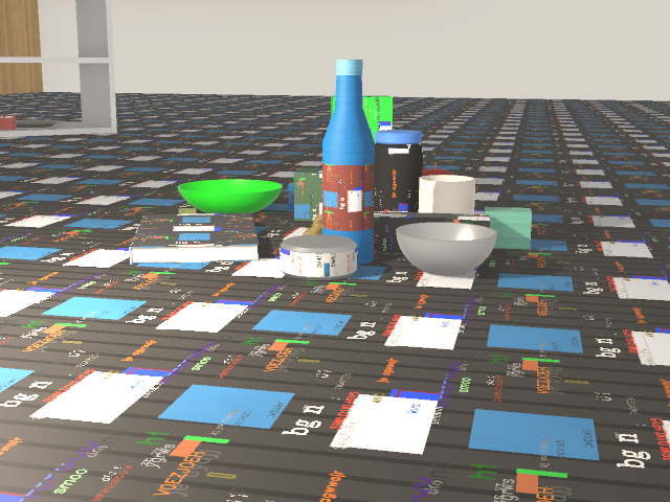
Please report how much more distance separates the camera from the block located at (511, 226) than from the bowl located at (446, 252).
0.170 meters
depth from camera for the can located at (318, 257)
0.947 meters
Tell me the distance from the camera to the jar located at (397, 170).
1.203 meters
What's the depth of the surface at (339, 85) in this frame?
1.005 meters
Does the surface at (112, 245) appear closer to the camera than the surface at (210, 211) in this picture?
Yes
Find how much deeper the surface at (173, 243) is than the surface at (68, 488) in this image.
0.555 meters
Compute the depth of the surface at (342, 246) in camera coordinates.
0.961 meters
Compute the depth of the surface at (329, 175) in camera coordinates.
1.016 meters
